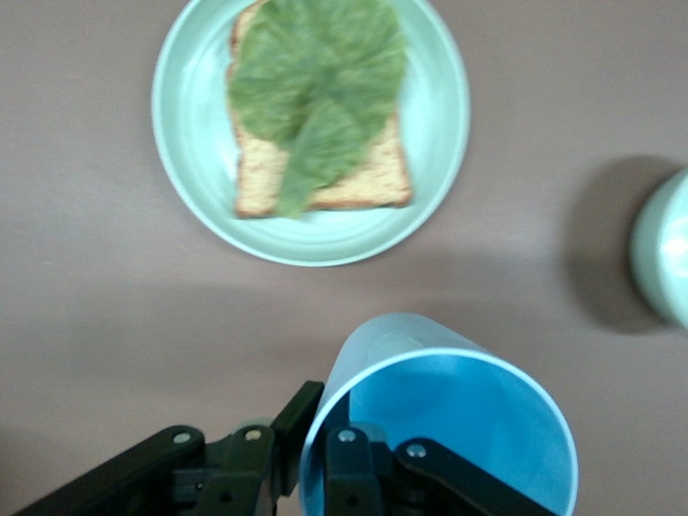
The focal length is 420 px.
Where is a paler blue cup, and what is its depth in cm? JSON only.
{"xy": [416, 381], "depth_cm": 20.3}
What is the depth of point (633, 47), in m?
0.302
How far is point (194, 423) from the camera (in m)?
0.294
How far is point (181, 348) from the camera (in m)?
0.291
